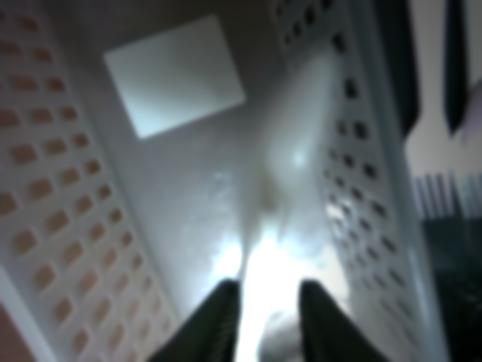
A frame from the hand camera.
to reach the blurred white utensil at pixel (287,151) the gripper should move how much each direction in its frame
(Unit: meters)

0.012m to the right, 0.011m up and 0.091m forward

